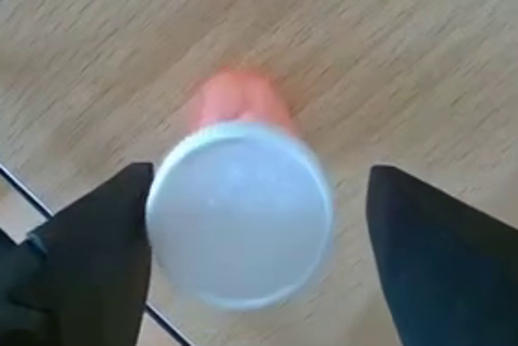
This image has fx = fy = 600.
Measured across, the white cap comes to 25 millimeters.
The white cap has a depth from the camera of 80 millimeters.
